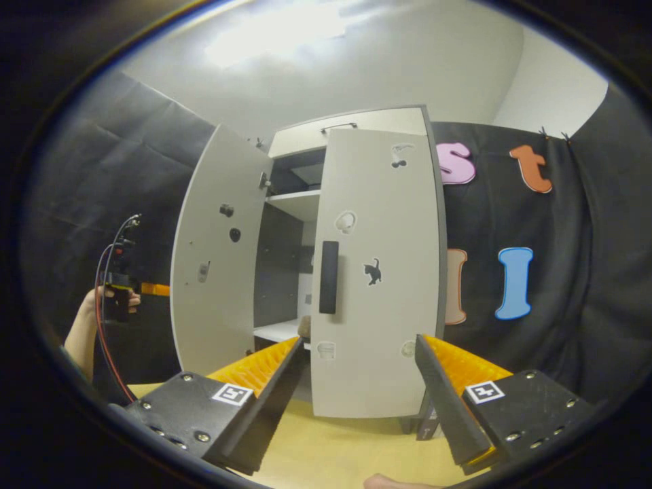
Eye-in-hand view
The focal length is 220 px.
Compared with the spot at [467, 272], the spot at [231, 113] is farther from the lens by 1.006 m.
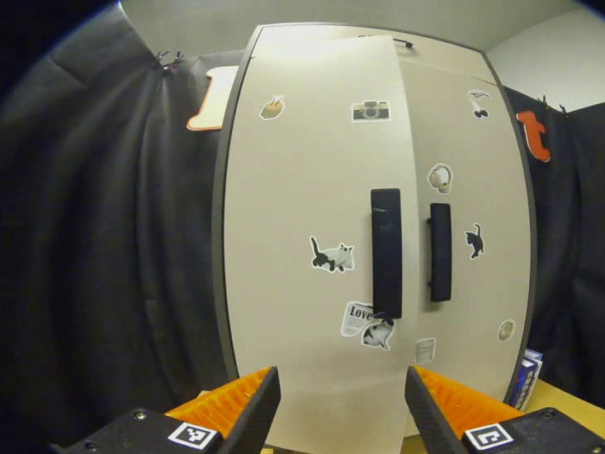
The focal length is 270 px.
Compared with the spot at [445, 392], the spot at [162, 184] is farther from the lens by 0.623 m.
